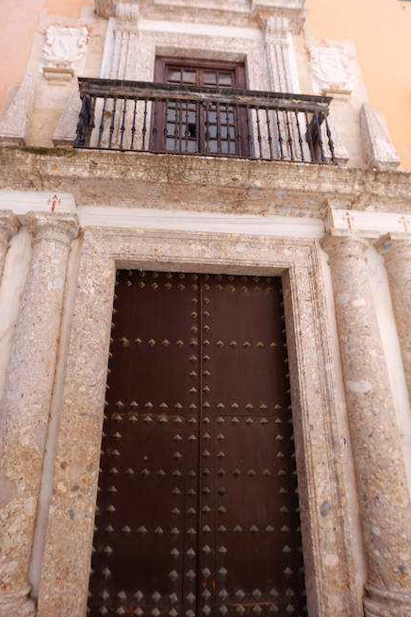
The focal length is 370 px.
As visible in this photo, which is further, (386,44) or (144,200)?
(386,44)

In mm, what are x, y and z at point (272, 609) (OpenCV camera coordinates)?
(457, 2086, 2799)

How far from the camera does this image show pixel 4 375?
9.07 ft

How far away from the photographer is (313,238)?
3.42 metres

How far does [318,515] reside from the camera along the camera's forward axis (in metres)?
2.77

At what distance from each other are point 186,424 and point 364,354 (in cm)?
151

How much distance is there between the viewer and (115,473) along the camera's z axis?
292cm

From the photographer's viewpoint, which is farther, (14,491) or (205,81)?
(205,81)

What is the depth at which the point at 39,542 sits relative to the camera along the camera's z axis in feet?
8.29

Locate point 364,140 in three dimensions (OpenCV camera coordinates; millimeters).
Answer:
(1734, -1858, 4049)

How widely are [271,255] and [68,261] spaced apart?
5.86 feet

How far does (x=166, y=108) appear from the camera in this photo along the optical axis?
3.33 m

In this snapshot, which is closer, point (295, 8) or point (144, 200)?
point (144, 200)

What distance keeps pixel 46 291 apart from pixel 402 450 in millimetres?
2948

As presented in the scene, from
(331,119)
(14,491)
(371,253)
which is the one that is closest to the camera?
(14,491)

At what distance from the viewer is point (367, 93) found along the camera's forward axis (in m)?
4.47

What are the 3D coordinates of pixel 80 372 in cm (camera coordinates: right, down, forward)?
(-95, 48, 279)

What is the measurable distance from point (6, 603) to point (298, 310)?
2.78m

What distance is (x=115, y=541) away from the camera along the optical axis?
2.80 metres

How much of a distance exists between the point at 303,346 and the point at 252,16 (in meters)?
4.31

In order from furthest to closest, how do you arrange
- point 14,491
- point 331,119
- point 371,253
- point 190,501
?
point 331,119
point 371,253
point 190,501
point 14,491

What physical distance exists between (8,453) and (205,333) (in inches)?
68.6

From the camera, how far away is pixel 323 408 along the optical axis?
300 centimetres
